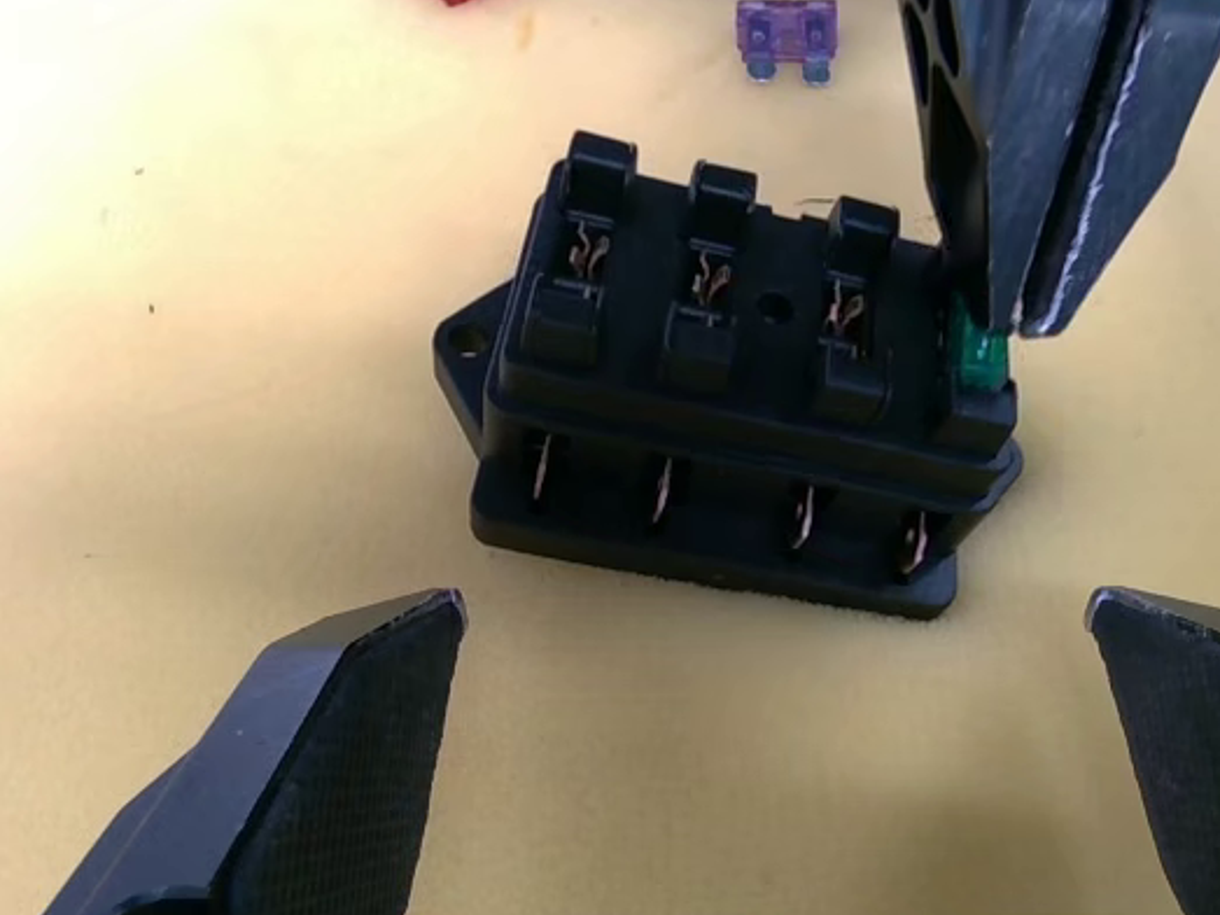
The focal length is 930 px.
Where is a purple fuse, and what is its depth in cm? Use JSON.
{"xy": [775, 29], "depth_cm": 16.0}
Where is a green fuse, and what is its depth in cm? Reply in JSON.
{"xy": [973, 351], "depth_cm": 9.7}
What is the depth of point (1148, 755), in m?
0.089
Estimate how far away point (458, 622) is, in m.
0.105
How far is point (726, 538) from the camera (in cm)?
11.2
